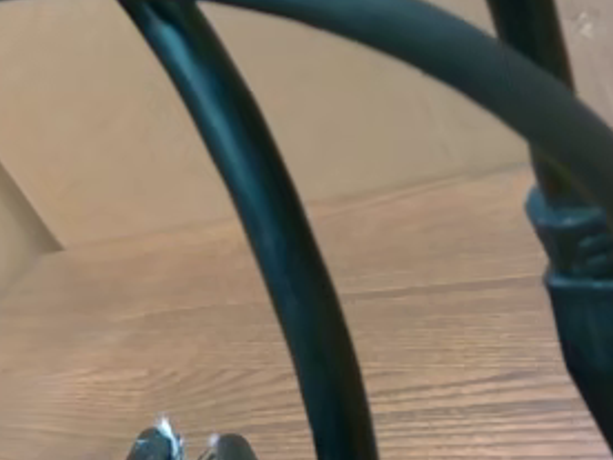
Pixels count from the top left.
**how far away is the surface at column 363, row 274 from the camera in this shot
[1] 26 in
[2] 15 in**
1

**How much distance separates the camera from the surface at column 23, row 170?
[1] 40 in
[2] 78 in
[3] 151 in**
1

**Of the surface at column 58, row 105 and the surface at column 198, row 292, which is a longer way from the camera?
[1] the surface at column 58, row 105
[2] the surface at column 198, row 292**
1

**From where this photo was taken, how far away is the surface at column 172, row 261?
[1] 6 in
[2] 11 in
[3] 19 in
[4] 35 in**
4

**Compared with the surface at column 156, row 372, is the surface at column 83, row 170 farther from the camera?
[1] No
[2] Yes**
2

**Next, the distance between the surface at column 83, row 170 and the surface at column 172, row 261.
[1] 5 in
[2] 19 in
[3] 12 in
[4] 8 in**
4

